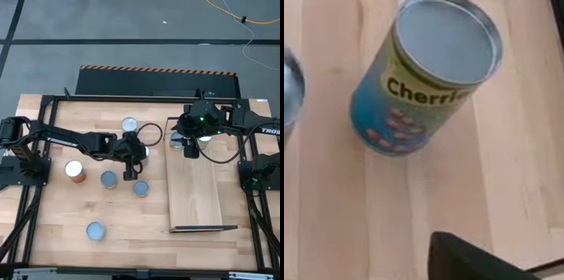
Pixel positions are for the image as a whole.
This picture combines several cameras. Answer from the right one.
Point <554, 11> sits 509 mm from the camera.
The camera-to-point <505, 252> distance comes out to 364 mm.
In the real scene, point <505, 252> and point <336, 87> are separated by 173 mm, point to point.
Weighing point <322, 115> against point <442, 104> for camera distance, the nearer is point <442, 104>.
